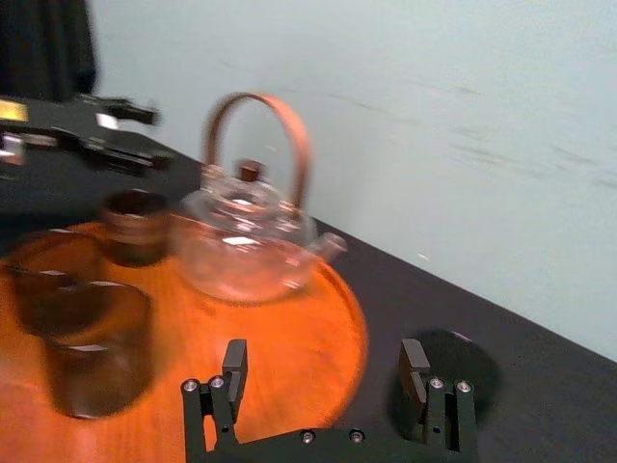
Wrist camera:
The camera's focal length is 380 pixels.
Prompt: Of the spot at pixel x=512, y=199 and the spot at pixel x=161, y=341, which is a longer way from the camera?
Response: spot at pixel x=512, y=199

Prompt: How far into the scene is the spot at pixel x=295, y=375, counting from the camera? [centimetres] Digits only.
Response: 30.2

Prompt: Camera-to-spot at pixel x=124, y=260 range? [centimetres] Digits only.
Response: 38.7

Prompt: Depth-wise, the spot at pixel x=50, y=55 or the spot at pixel x=546, y=258: which comes first?
Response: spot at pixel x=546, y=258

Prompt: the depth at the spot at pixel x=403, y=113? [centimetres] Digits only.
Response: 48.5

